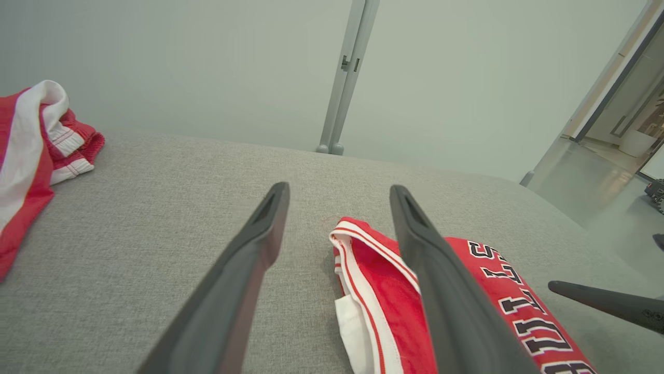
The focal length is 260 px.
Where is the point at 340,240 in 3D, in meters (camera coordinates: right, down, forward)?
(0.007, 0.054, 0.217)

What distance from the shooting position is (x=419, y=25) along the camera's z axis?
2.159ft

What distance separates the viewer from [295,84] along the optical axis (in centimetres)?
65.5

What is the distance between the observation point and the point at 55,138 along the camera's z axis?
228 mm

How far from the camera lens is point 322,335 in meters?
0.186

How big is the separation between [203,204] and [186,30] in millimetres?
481

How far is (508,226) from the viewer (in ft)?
1.249

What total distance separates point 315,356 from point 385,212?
0.190m

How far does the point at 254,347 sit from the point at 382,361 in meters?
0.086

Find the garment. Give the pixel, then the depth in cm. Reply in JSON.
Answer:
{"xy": [378, 291], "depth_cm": 20.4}

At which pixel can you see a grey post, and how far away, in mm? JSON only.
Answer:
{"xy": [342, 78], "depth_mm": 678}

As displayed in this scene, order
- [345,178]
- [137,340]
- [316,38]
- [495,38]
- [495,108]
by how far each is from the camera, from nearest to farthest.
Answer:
[137,340], [345,178], [316,38], [495,38], [495,108]

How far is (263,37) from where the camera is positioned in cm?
58.0

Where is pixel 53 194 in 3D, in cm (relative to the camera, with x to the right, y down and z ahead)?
(-26.3, 1.7, 22.5)

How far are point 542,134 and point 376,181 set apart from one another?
38.86 inches

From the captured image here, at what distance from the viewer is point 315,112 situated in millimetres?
709

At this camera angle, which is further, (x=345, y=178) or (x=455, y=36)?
(x=455, y=36)

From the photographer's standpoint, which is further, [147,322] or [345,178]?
[345,178]

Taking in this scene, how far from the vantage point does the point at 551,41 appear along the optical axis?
76.6 centimetres
